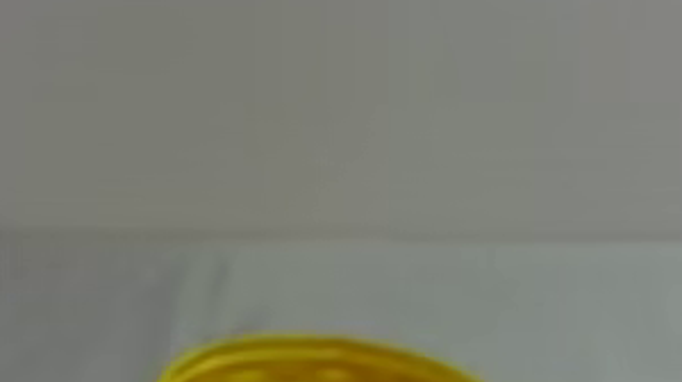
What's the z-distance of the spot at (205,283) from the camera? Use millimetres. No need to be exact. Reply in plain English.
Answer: I'd estimate 748 mm.
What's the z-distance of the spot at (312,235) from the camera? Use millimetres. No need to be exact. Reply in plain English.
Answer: I'd estimate 803 mm.
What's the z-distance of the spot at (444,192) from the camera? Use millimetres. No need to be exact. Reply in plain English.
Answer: I'd estimate 777 mm.
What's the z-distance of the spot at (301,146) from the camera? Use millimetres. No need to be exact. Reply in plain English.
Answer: I'd estimate 757 mm.
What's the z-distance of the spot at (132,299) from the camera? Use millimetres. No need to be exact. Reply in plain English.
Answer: I'd estimate 728 mm.
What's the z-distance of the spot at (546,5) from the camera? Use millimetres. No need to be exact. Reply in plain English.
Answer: I'd estimate 691 mm.
